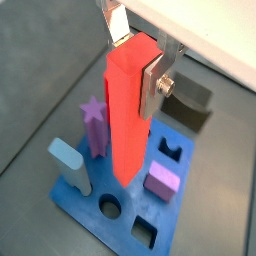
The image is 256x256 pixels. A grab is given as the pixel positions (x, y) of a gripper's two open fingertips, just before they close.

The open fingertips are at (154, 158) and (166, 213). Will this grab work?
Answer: Yes

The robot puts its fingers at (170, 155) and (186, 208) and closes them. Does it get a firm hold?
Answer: No

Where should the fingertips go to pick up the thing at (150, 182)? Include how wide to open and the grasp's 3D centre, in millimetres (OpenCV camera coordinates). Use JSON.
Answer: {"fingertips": [[154, 202], [164, 165]], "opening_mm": 61, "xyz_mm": [66, 77, 295]}

